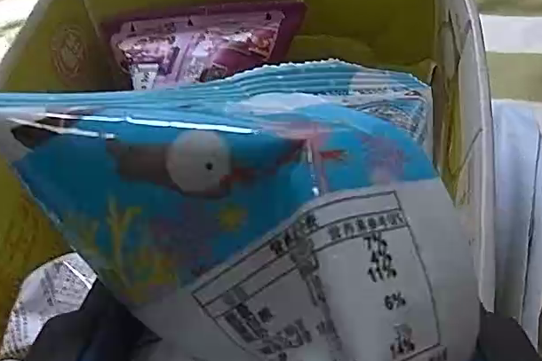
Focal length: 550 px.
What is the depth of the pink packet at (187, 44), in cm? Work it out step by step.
Physical size ~ 10.7 cm
Opposite edges: (115, 55), (297, 29)
Size in the image = sqrt((297 - 115)**2 + (55 - 29)**2) = 184 px
Distance = focal length * physical size / size in the image = 550 * 10.7 / 184 = 32.0 cm
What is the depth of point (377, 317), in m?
0.075
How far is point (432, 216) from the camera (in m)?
0.083
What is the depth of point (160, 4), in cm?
32.7
